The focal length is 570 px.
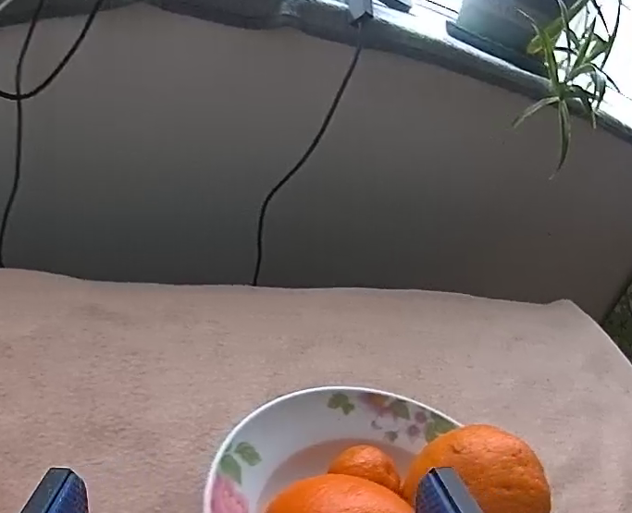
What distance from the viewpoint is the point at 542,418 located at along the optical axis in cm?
38.8

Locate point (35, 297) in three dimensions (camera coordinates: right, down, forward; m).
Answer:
(-0.170, 0.022, 0.316)

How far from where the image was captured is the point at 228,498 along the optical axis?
22.2 cm

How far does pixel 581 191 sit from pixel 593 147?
6.5 cm

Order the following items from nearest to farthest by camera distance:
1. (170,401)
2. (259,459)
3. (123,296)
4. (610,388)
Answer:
(259,459) → (170,401) → (123,296) → (610,388)

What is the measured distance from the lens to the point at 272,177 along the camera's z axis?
513 millimetres

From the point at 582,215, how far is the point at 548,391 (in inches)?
15.34

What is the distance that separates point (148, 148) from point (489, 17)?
1.366 feet

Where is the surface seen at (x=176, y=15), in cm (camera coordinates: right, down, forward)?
(-10.3, -19.2, 40.8)

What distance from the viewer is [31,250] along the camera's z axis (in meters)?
0.459

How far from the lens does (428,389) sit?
1.228ft

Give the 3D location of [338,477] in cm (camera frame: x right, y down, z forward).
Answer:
(1.0, 8.7, 21.2)

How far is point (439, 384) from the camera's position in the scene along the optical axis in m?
0.381

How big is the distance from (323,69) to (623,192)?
0.508 m

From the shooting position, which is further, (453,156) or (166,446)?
(453,156)

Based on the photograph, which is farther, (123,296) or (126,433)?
(123,296)

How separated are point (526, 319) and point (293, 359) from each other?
26.3 cm

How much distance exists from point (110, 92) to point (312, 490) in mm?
346

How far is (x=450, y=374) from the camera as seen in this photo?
0.395m

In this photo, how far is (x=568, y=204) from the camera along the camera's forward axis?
27.68 inches

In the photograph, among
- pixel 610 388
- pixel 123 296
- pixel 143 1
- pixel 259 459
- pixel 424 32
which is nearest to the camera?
pixel 259 459

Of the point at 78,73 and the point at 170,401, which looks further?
the point at 78,73

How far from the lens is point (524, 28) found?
0.582m
